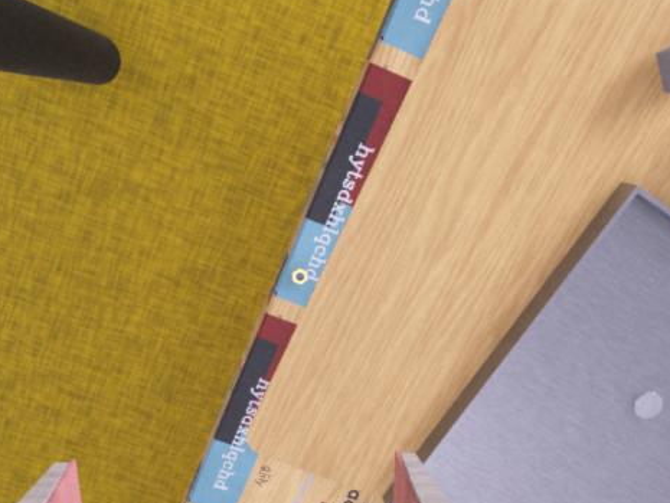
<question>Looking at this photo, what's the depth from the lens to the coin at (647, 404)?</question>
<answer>approximately 44.6 centimeters</answer>
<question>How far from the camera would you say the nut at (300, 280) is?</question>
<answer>approximately 39.1 centimeters</answer>
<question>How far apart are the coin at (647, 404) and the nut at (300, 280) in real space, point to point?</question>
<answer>approximately 28.6 centimeters</answer>
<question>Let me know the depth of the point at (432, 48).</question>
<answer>approximately 36.5 centimeters</answer>
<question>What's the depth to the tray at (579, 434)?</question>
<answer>approximately 44.8 centimeters</answer>
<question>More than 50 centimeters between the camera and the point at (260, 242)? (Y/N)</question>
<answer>Y</answer>
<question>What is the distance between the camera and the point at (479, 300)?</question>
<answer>approximately 41.3 centimeters</answer>
